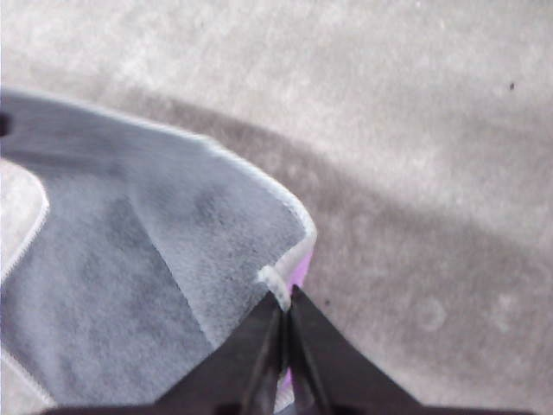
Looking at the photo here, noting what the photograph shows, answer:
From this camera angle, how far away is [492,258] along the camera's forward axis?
18.2cm

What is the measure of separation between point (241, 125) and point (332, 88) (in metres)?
0.06

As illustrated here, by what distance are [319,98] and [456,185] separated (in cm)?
9.8

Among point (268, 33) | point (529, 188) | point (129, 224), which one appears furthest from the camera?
point (268, 33)

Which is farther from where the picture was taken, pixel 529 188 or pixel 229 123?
pixel 229 123

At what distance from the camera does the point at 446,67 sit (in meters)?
0.22

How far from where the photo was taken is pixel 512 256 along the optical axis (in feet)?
0.59

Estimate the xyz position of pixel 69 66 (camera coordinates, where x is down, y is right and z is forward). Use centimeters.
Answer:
(-12.6, -19.2, 35.2)

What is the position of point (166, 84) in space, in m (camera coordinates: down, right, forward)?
(-0.093, -0.090, 0.299)

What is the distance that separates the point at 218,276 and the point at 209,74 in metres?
0.16

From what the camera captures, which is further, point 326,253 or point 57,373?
point 57,373

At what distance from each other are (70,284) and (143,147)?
4.14 inches

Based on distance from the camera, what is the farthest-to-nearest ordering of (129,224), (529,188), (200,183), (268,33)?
1. (268,33)
2. (129,224)
3. (200,183)
4. (529,188)

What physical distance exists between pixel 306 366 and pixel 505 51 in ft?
0.69

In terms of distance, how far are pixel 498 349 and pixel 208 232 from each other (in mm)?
149

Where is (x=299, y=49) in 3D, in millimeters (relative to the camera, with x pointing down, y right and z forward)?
(-106, 10, 264)

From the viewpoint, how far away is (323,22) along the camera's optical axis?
265mm

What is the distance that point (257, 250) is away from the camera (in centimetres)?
19.3

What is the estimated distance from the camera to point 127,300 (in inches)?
9.51

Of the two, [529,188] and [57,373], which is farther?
[57,373]

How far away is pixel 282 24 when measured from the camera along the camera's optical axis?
0.910 ft

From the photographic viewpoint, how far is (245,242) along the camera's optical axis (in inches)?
7.82

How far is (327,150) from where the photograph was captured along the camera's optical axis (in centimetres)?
23.1
